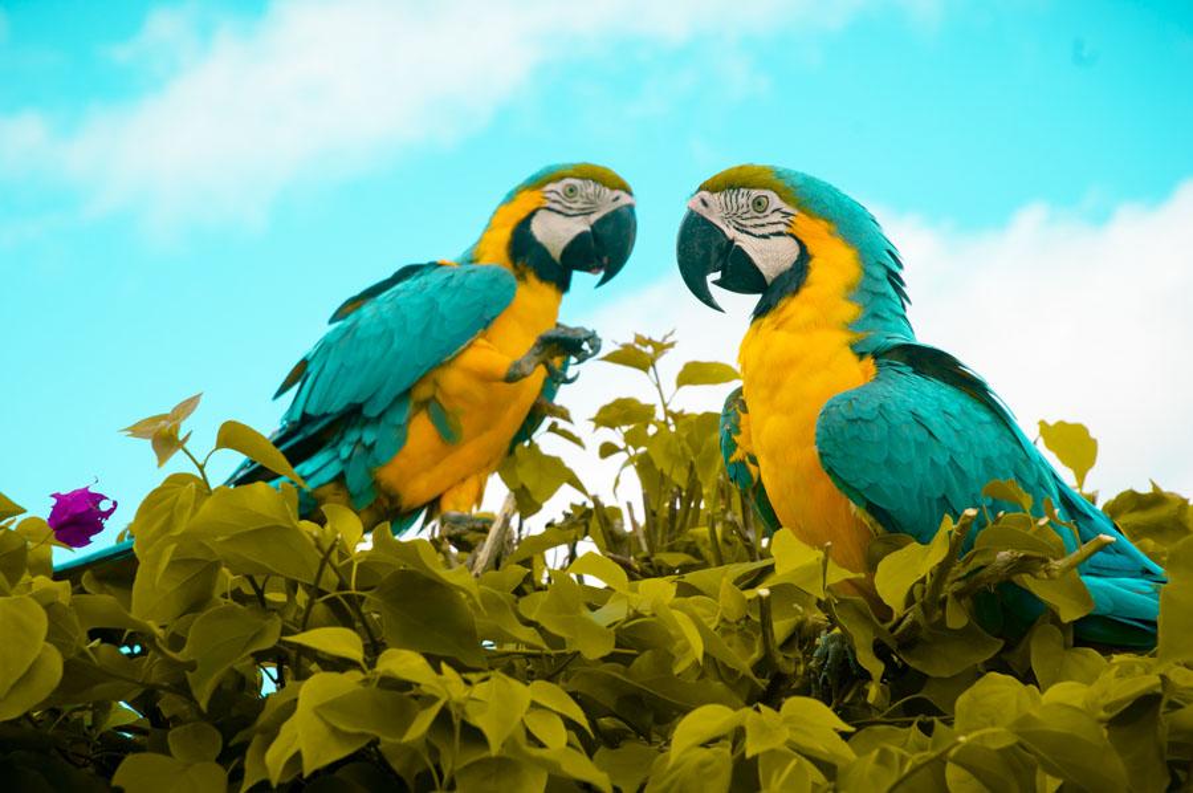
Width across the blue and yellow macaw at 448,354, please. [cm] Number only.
16
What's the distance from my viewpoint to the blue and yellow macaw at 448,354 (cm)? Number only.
138
